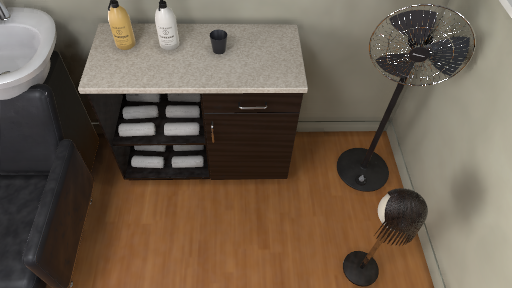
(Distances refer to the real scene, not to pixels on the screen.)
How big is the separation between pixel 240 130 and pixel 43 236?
94.8cm

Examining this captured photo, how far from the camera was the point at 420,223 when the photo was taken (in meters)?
1.505

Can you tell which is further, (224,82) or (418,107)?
(418,107)

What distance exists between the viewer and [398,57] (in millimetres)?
1729

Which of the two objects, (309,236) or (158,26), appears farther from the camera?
(309,236)

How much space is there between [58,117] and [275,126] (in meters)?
1.000

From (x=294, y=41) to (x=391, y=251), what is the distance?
1.251 metres

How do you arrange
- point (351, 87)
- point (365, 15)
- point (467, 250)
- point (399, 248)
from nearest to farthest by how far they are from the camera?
point (467, 250) → point (365, 15) → point (399, 248) → point (351, 87)

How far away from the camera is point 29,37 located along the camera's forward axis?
5.940 feet

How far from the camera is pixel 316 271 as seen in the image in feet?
6.831

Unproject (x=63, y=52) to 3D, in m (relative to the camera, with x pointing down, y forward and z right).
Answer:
(-0.479, 2.057, -1.007)

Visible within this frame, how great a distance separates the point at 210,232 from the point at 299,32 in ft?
3.871

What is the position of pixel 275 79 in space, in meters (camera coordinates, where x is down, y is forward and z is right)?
(-0.281, 1.715, 0.085)

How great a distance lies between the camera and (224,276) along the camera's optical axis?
2.049 meters

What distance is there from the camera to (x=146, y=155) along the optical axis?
236.2 cm

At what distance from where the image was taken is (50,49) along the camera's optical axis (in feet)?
5.523

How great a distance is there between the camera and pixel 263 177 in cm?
228.0

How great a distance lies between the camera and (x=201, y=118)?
2.160 metres

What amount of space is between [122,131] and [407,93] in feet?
5.430

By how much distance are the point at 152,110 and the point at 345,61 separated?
1.090m

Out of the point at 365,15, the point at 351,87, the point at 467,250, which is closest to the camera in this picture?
the point at 467,250

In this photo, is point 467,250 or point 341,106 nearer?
point 467,250

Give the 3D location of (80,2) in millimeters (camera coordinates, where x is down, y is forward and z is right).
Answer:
(-659, 1831, -817)
